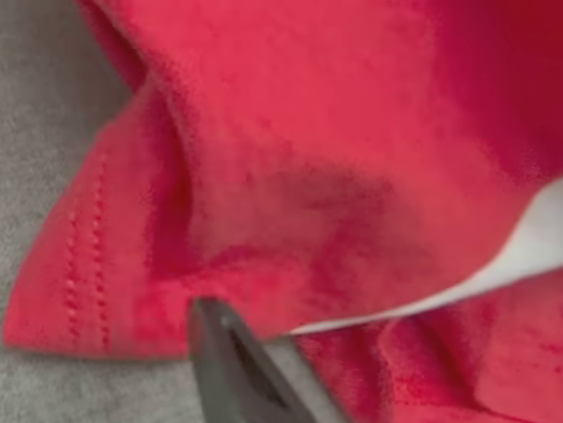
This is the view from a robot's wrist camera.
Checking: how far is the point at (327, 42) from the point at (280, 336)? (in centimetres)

5.7

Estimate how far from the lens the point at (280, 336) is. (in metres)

0.138

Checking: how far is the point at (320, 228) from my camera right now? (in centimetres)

11.9

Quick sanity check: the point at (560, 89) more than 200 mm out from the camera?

nope

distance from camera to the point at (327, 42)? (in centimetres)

11.1

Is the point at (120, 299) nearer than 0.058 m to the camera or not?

nope

